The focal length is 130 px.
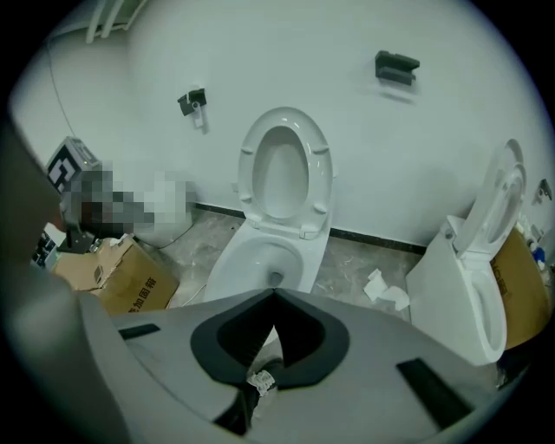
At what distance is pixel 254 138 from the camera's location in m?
0.402

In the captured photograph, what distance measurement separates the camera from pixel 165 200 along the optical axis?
898mm

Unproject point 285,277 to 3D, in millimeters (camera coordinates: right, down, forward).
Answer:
(42, 276, 610)

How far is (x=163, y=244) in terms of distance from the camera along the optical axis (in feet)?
3.391

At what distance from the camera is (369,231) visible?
2.682 ft

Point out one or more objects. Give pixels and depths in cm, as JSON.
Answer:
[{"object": "bowl", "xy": [251, 252], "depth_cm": 58.7}]

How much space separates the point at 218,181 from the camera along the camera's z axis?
106.2 cm

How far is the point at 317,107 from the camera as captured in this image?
488mm

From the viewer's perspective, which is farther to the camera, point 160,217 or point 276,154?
point 160,217

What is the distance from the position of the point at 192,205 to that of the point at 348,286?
182.2 centimetres

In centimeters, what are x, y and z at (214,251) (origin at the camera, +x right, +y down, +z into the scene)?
(-50.2, 25.1, 98.1)

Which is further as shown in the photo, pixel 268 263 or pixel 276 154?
pixel 268 263

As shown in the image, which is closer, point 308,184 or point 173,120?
point 308,184

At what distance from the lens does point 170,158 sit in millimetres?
1087

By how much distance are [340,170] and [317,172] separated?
37.6cm

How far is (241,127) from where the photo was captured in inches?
26.78

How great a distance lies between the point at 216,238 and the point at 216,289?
30.71 inches

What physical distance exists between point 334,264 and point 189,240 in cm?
124.8
